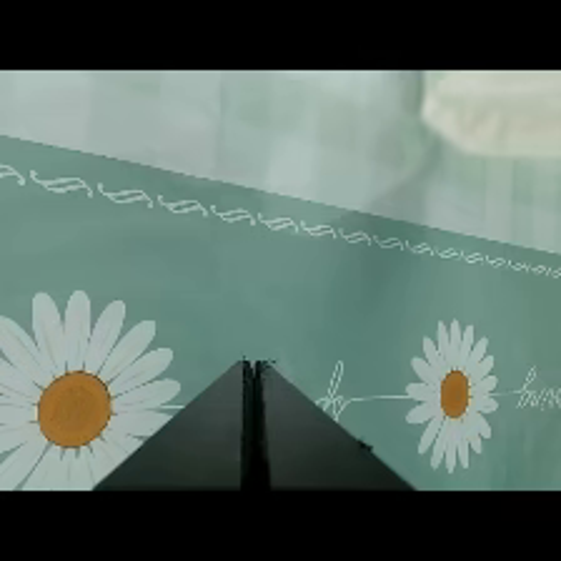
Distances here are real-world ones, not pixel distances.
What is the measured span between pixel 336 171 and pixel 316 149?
0.073 feet

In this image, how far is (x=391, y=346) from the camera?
444 mm

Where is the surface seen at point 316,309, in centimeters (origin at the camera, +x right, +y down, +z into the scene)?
(3.7, 1.3, 40.1)

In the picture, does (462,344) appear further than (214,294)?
Yes

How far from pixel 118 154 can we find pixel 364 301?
0.200 m

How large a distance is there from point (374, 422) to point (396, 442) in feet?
0.097

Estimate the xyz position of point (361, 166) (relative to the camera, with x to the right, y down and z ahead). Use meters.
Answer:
(0.072, -0.089, 0.430)

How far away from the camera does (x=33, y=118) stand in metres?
0.295

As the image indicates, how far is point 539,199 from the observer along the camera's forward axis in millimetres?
569

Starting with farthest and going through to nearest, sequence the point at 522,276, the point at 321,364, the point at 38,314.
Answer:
the point at 522,276
the point at 321,364
the point at 38,314

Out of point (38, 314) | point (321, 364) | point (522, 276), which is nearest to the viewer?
point (38, 314)

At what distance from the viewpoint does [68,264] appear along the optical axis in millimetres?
303

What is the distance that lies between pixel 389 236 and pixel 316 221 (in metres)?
0.071

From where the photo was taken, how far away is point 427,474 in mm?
464

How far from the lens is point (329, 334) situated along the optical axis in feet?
1.335

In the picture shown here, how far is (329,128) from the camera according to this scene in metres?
0.412

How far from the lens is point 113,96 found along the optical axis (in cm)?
32.0

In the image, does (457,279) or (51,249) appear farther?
(457,279)

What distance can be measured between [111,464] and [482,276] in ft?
1.139

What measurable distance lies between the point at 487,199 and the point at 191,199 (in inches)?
11.53

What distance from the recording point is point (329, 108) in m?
0.412

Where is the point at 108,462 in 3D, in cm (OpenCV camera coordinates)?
(-7.9, 9.0, 31.3)

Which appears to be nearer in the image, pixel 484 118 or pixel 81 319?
pixel 81 319
